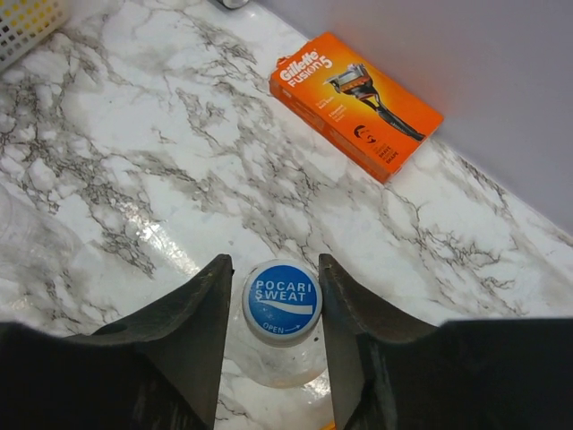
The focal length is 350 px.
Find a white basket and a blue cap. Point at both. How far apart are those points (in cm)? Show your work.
White basket: at (27, 20), depth ≈ 38.1 cm
Blue cap: at (281, 295), depth ≈ 13.0 cm
Difference in the image plane ≈ 37.4 cm
Depth difference = 38.1 - 13.0 = 25.1 cm
Distance = √(difference in the image plane² + depth difference²) = √(37.4² + 25.1²) = 45.0 cm
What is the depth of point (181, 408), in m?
0.081
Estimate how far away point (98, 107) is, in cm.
39.6
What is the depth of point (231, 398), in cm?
30.3
